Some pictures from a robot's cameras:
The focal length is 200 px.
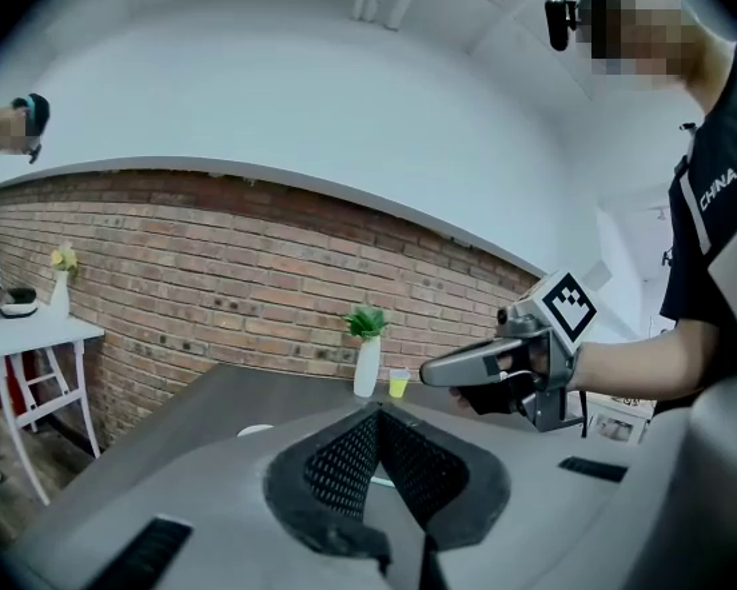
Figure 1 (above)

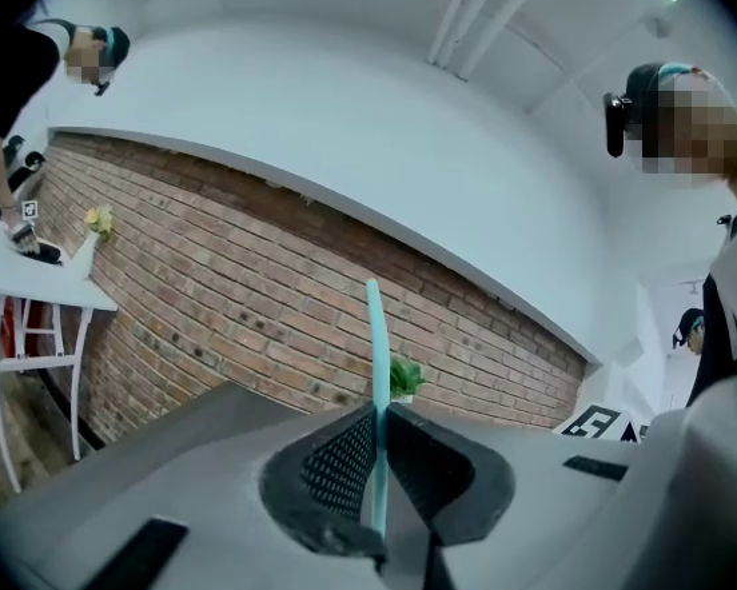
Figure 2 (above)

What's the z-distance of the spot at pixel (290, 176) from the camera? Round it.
61 centimetres
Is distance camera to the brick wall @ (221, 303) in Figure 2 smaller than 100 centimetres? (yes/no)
yes
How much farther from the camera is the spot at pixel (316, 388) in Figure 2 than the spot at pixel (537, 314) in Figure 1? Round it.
48 centimetres
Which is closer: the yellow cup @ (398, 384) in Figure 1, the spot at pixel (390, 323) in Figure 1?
the yellow cup @ (398, 384) in Figure 1
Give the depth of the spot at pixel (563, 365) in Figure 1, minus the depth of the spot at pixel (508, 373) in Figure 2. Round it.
-65 centimetres
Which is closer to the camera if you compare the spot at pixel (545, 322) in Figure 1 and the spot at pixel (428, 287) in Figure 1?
the spot at pixel (545, 322) in Figure 1
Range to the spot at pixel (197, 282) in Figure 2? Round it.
61 centimetres
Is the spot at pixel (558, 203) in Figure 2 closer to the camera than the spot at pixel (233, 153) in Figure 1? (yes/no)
no
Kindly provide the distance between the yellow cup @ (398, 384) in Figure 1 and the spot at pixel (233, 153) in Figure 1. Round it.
98 centimetres
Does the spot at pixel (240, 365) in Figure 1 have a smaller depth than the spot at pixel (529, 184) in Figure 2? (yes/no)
yes
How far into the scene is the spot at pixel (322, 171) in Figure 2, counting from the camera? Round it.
60 centimetres
